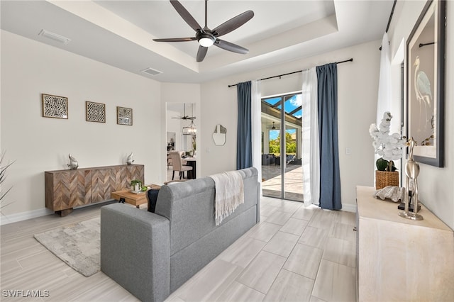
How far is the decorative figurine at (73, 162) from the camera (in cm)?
353.1
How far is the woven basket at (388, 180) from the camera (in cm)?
180.0
